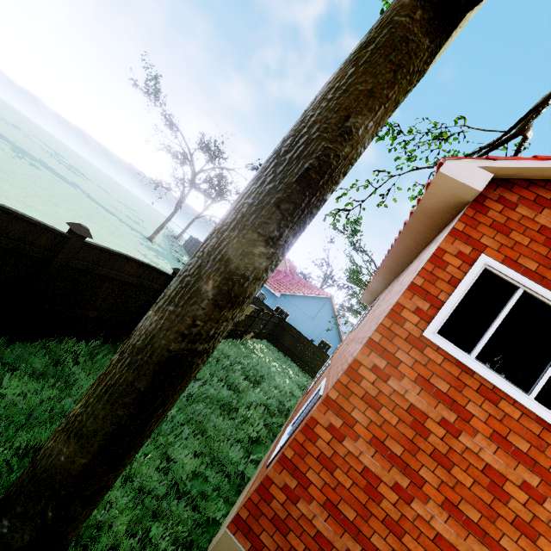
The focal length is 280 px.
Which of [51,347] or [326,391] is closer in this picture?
[326,391]

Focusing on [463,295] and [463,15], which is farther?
[463,295]

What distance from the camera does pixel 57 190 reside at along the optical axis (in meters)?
18.7

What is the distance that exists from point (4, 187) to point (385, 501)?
56.7 feet

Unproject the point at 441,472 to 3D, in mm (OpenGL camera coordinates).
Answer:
(2034, -2414, -3381)

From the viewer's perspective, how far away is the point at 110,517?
355 centimetres

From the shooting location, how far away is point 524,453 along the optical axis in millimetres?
3254

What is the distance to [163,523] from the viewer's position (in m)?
3.92

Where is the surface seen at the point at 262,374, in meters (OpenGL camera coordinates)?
(-0.63, -4.68, -12.96)

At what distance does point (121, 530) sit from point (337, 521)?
2.76 metres

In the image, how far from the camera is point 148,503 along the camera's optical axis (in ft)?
13.0

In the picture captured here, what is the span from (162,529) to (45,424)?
2.22 meters

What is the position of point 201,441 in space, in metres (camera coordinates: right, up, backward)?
(-1.61, -3.62, -6.02)

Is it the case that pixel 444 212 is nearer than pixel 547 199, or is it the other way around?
pixel 547 199

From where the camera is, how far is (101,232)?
55.8ft

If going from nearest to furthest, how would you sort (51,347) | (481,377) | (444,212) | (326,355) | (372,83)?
(372,83) → (481,377) → (444,212) → (51,347) → (326,355)

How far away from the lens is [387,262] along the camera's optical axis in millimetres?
8273

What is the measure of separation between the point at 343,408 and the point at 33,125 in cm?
8513

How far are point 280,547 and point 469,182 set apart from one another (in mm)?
5455

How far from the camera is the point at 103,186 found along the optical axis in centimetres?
4769

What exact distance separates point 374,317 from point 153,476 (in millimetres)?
4824

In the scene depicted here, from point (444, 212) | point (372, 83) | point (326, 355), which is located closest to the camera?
point (372, 83)

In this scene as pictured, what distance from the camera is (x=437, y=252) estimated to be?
3949 millimetres
